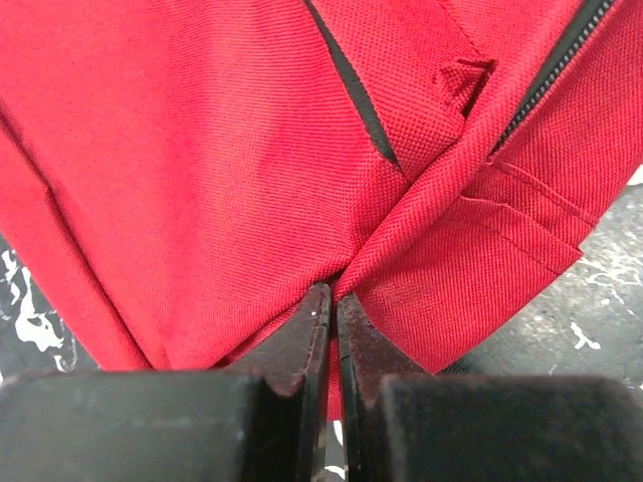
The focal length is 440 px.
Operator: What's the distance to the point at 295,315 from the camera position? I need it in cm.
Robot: Its depth is about 11 centimeters.
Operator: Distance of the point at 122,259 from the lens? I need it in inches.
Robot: Looks like 8 inches.
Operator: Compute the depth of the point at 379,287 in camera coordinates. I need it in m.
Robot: It's about 0.15 meters away.
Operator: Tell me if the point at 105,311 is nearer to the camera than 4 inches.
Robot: no
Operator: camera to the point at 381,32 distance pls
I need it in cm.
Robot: 13 centimeters or so.
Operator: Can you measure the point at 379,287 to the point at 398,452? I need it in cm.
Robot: Best guess: 12 centimeters.
